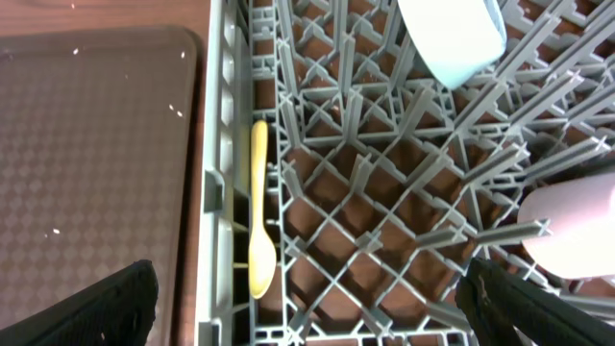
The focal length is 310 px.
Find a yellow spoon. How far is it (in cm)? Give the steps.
Location: (261, 251)
Endpoints: (262, 121), (262, 296)
Apparent span = 296 − 121 = 175 px
True span ≈ 15.6 cm
Distance from the camera = focal length × true span / apparent span = 310 × 15.6 / 175 = 27.6 cm
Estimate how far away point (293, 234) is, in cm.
29.3
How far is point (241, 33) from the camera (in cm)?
30.4
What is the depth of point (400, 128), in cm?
29.4
